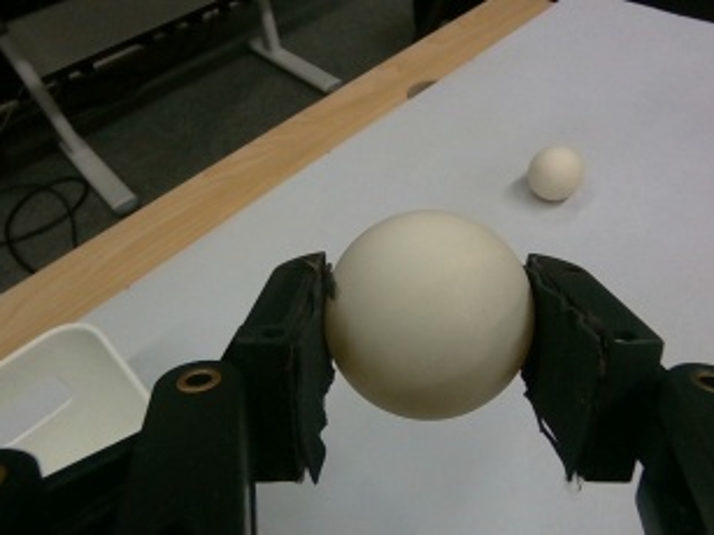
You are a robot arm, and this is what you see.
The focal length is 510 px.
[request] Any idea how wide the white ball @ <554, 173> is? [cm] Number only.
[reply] 3.9
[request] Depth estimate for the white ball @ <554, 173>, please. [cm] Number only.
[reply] 36.1
